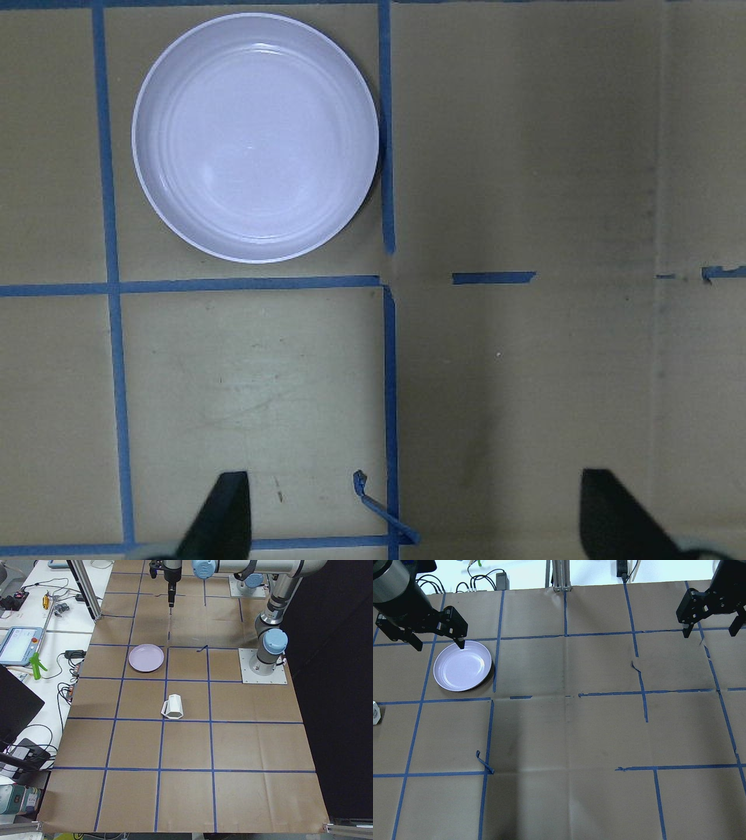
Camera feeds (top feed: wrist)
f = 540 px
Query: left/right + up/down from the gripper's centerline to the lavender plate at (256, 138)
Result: left: 0.115 metres, then up: 0.148 metres
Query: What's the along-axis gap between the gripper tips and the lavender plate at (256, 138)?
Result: 0.318 metres
